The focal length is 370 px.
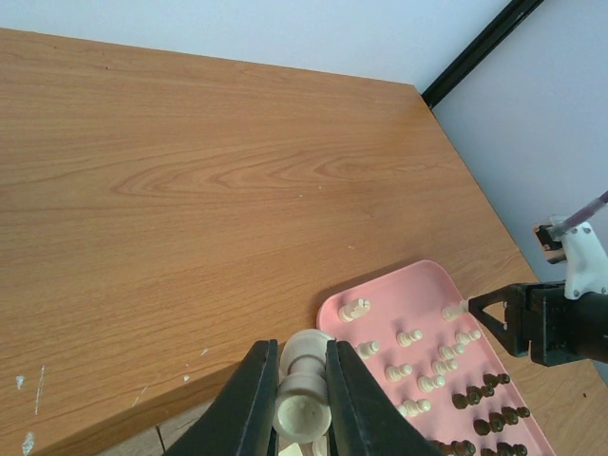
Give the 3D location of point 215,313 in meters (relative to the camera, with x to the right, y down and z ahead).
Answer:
(-0.074, 0.073, 0.323)

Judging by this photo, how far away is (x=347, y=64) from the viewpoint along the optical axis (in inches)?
24.16

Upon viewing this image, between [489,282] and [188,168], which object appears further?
[489,282]

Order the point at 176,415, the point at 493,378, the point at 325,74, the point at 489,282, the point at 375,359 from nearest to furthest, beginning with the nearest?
the point at 176,415
the point at 375,359
the point at 493,378
the point at 489,282
the point at 325,74

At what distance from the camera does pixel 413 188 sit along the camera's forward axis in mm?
566

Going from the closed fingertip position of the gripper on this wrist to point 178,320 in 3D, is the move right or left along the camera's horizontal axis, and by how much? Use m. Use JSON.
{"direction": "left", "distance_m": 0.102}

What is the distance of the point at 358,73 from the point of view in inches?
25.50

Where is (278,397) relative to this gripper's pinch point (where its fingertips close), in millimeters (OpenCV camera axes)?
(-4, -5, -31)

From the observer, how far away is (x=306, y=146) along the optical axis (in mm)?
492

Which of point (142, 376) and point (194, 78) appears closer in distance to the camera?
point (142, 376)

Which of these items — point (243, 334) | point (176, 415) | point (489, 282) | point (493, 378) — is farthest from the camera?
point (489, 282)

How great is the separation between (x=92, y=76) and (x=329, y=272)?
324 millimetres

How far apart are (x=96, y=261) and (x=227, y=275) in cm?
11.0

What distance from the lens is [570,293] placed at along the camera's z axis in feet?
1.036

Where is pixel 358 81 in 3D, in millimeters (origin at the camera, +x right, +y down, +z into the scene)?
(102, -260, 648)

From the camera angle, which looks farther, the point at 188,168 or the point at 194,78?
the point at 194,78

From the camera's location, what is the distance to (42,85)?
0.351 meters

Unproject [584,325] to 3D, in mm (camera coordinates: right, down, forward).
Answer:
(231, 78, 299)

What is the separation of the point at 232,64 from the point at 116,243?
0.312 metres

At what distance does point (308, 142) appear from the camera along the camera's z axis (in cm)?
49.8

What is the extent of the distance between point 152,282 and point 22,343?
9.5 centimetres

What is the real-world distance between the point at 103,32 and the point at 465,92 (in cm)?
64.8

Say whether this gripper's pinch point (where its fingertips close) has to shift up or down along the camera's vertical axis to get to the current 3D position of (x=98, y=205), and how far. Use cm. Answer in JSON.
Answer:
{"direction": "up", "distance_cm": 5.5}

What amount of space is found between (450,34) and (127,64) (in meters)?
0.545

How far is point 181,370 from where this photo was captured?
288mm

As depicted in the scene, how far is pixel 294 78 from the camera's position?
0.557m

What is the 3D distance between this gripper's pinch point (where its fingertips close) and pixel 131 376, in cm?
22.6
